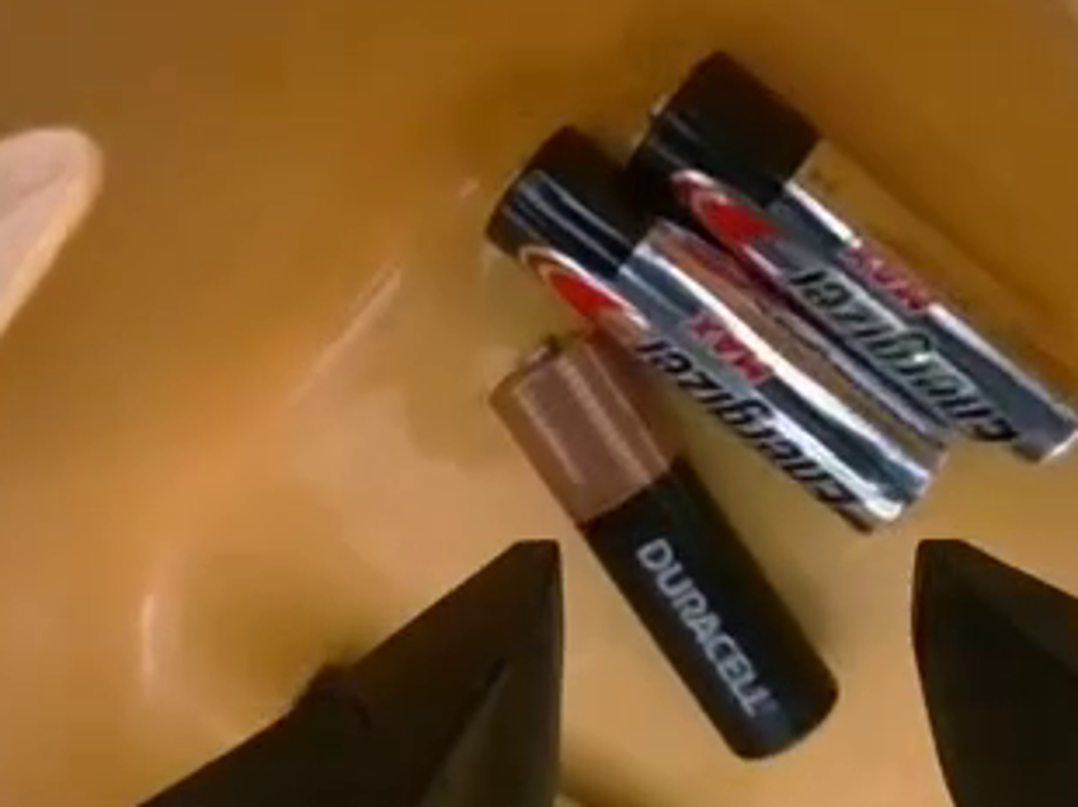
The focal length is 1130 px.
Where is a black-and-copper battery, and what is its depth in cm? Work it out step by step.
Position in the image: (572, 405)
Edge pixels: (536, 350), (803, 736)
Span in the image = √((803 - 536)² + (736 - 350)²) = 469 px
Physical span ≈ 5.1 cm
Depth = focal length · physical span / span in the image = 1130 · 5.1 / 469 = 12.3 cm
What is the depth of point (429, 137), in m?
0.12
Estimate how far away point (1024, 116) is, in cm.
11.1
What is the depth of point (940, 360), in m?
0.11
